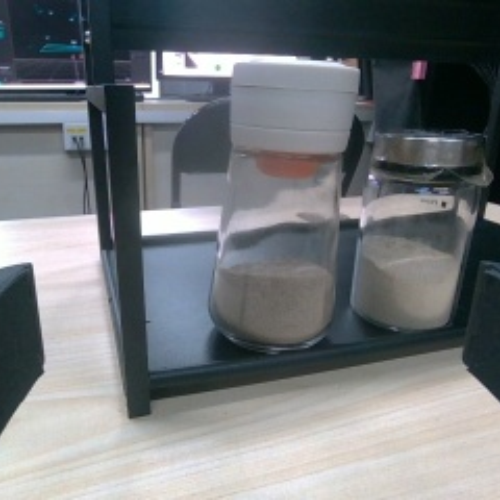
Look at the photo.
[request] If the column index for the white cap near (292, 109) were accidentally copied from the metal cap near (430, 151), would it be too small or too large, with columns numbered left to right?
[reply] too large
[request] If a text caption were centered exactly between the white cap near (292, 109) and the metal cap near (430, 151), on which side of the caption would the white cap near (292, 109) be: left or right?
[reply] left
